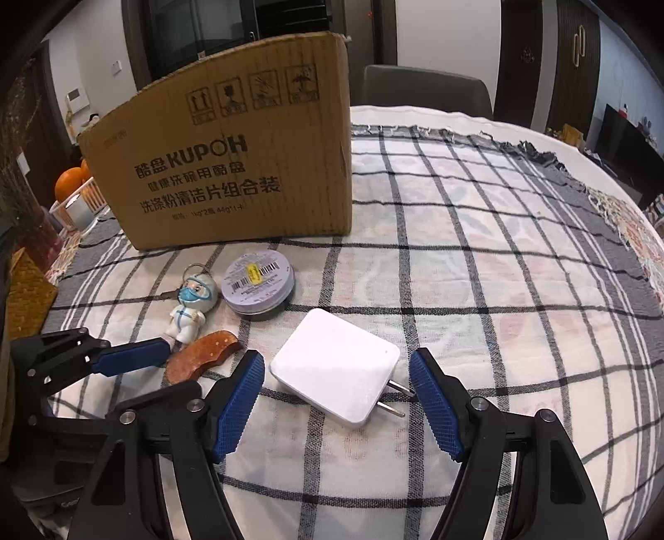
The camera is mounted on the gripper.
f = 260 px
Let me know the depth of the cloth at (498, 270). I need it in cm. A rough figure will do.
About 17 centimeters
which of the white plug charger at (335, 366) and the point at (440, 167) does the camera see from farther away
The point at (440, 167)
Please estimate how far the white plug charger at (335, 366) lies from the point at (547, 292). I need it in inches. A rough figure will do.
About 7 inches
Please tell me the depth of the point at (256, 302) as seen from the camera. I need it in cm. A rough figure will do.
About 15 centimeters
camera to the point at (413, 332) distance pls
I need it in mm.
About 148 millimeters
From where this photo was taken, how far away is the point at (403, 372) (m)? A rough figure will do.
About 0.13 meters
